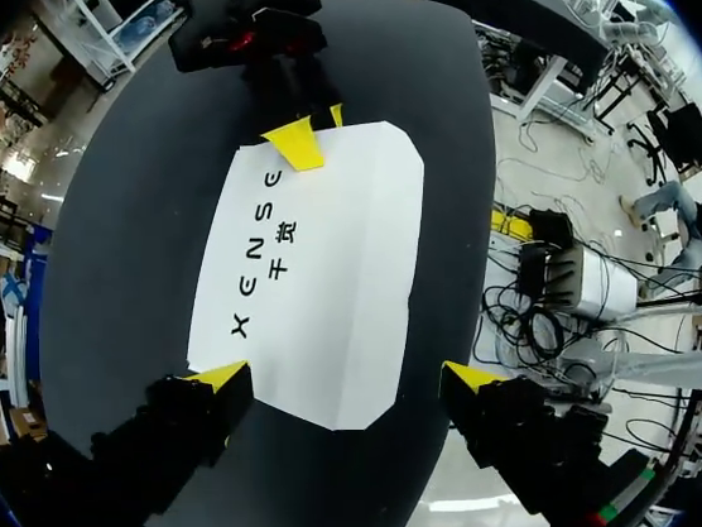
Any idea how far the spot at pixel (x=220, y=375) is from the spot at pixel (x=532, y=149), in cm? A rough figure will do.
156
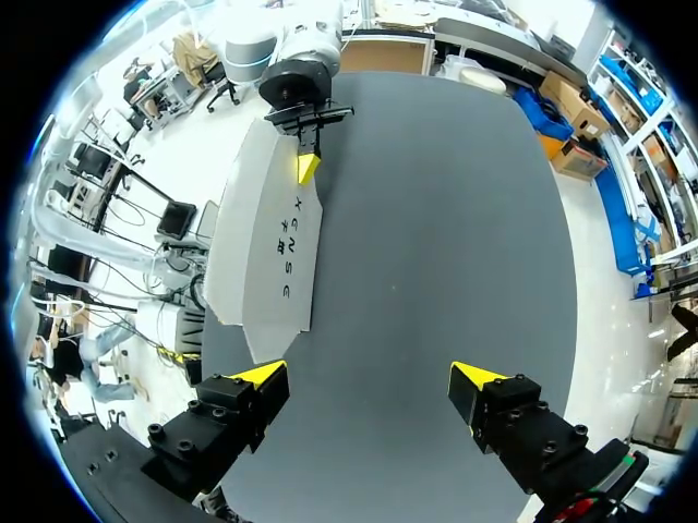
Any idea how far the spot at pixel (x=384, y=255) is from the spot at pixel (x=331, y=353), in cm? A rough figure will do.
17
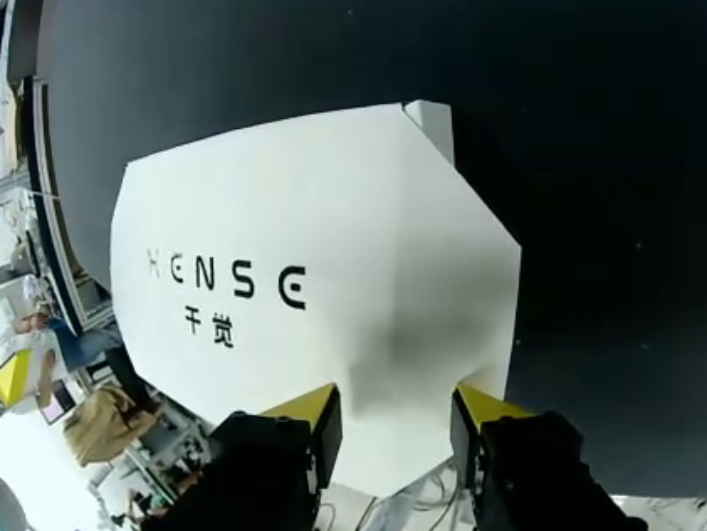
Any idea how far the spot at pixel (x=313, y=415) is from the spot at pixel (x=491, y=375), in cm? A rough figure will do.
6
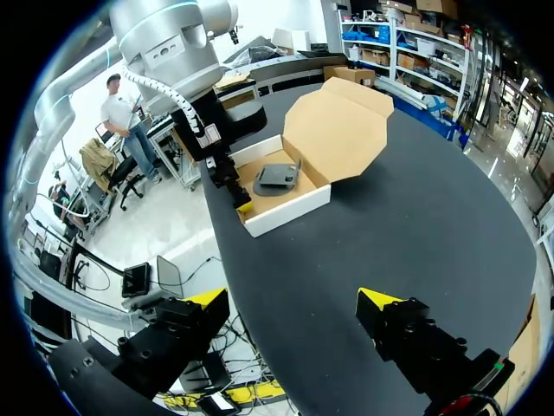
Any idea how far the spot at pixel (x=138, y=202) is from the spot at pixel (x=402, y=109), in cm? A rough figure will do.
370
